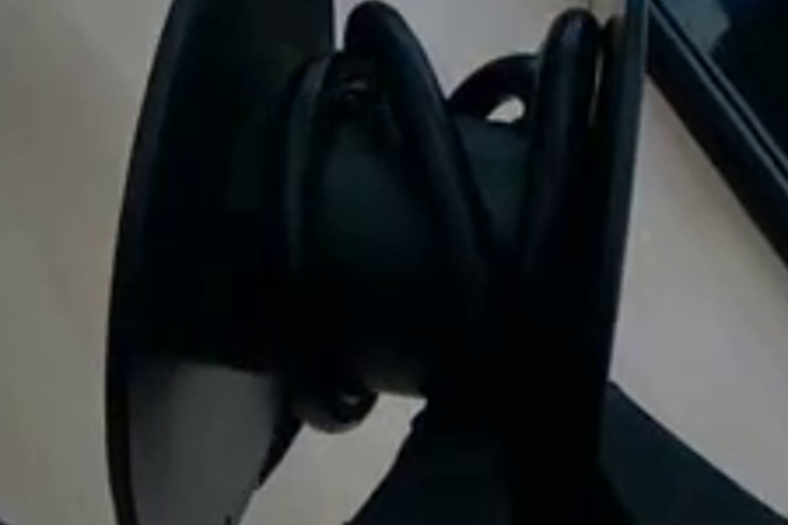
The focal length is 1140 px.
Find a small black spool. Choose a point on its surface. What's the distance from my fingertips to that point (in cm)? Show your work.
Where the fingertips would meet: at (547, 425), depth ≈ 10.9 cm
Small black spool: at (376, 225), depth ≈ 11.1 cm
Forward = object depth − fingertip depth = 11.1 − 10.9 = 0.2 cm
Right of the fingertips ≈ -1.6 cm
Down from the fingertips ≈ -1.9 cm
Total distance = √(forward² + right² + down²) = √(0.2² + (-1.6)² + (-1.9)²) = 2.5 cm
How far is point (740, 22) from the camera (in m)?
2.249
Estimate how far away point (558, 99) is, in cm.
10.8
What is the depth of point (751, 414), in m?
0.394
